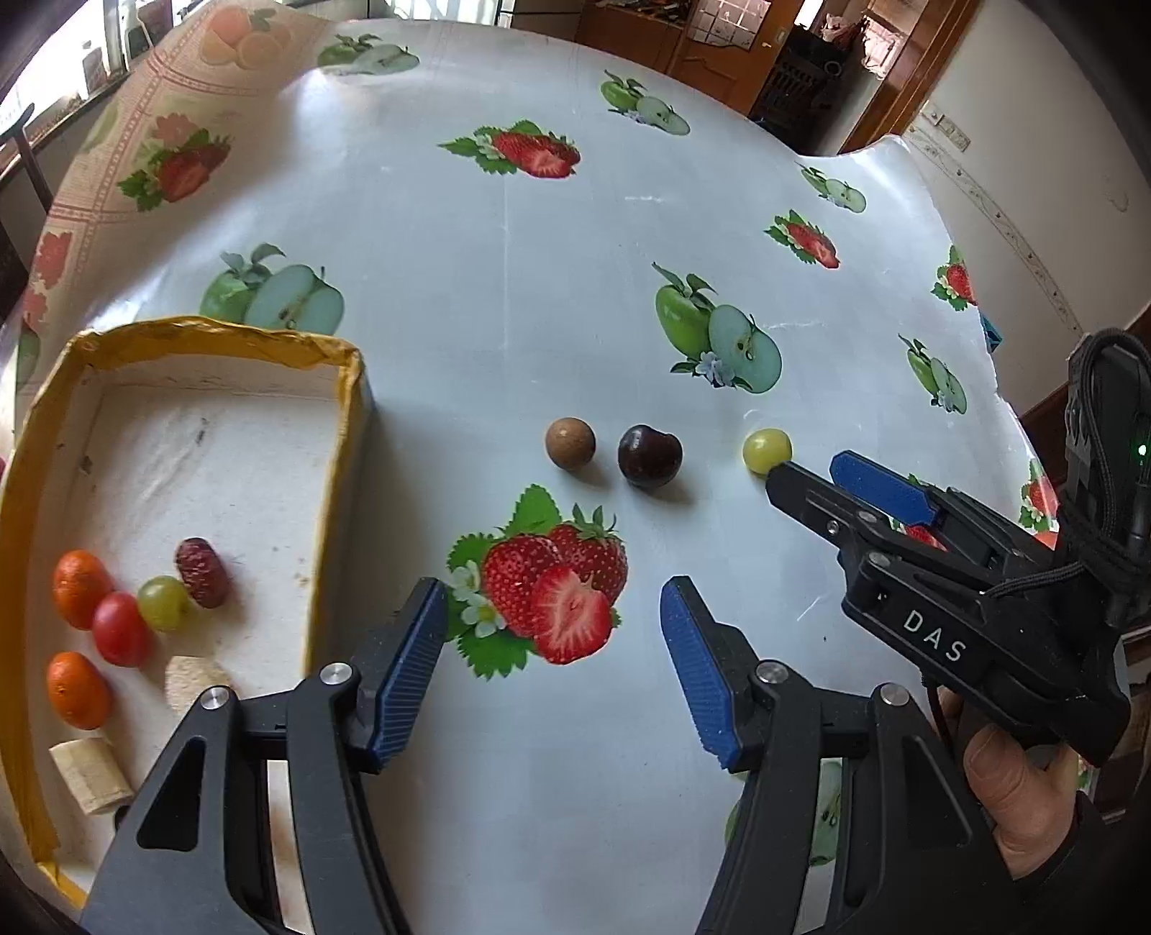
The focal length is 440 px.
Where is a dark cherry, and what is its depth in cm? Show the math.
Location: (649, 456)
Endpoints: (619, 447), (678, 469)
Span in the image = sqrt((678 - 619)**2 + (469 - 447)**2) = 63 px
Actual span ~ 2.8 cm
Distance from the camera = focal length * actual span / span in the image = 440 * 2.8 / 63 = 19.6 cm
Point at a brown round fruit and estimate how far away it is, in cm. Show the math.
Location: (569, 439)
Endpoints: (562, 418), (578, 467)
Span in the image = sqrt((578 - 562)**2 + (467 - 418)**2) = 52 px
Actual span ~ 2.2 cm
Distance from the camera = focal length * actual span / span in the image = 440 * 2.2 / 52 = 18.6 cm
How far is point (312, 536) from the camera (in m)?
0.160
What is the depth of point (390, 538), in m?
0.170
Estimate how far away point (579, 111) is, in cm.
27.2
